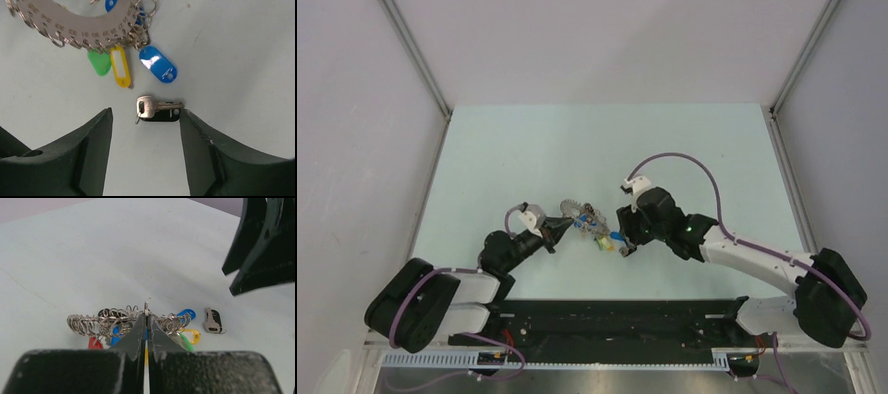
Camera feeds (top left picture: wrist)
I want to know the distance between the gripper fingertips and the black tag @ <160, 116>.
0.099 meters
